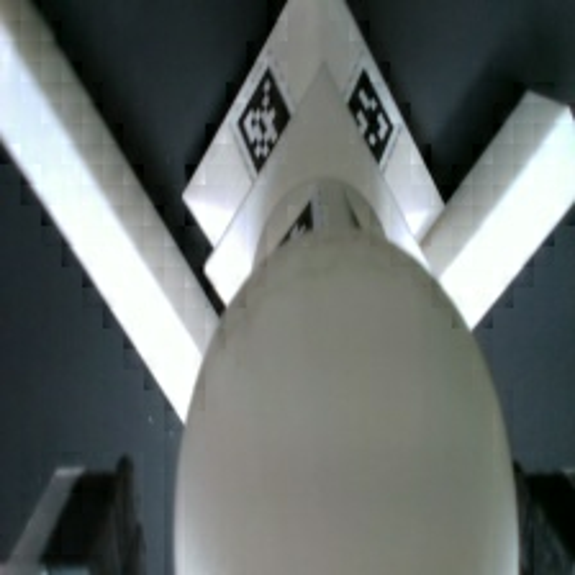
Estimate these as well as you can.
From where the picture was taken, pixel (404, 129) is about 18.0 centimeters away.
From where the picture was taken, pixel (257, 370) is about 6.5 centimeters away.
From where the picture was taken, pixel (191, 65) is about 18.4 centimeters away.
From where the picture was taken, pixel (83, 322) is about 20.9 centimeters away.
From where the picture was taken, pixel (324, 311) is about 6.6 centimeters away.
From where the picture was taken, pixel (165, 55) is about 18.3 centimeters away.
